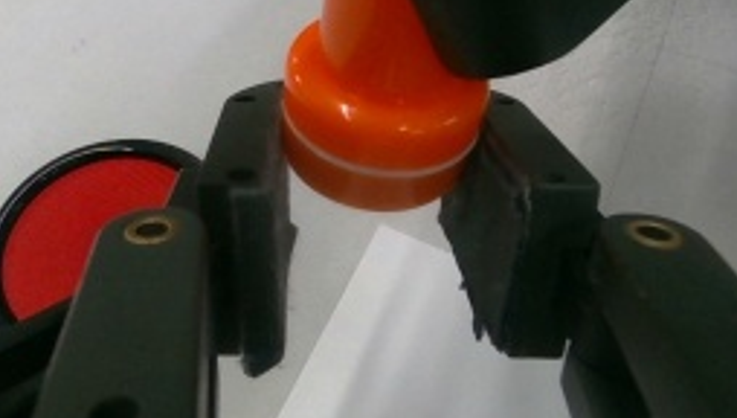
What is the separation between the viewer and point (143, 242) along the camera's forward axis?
2.90 inches

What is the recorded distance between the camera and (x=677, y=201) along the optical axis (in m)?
0.18

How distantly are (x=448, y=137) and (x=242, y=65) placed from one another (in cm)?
13.6

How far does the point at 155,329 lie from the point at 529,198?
0.157ft

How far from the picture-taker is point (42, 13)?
0.22 m

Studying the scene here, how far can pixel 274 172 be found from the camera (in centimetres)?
8.6

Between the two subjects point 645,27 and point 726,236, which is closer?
point 726,236

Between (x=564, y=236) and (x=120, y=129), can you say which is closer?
(x=564, y=236)

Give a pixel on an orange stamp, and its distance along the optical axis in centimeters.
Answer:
(378, 94), 8.8 centimeters

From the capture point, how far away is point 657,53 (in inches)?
8.43

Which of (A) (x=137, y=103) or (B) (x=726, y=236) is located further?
(A) (x=137, y=103)

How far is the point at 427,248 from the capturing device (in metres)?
0.18

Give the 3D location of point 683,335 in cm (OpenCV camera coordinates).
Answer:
(3.1, 1.2, 6.4)

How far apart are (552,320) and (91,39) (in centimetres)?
19.2

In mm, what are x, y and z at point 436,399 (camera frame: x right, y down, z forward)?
(16, 46, 156)

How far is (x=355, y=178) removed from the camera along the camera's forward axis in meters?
0.09

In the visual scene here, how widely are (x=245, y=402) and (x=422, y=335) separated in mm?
48

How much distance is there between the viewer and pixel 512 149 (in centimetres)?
9.0
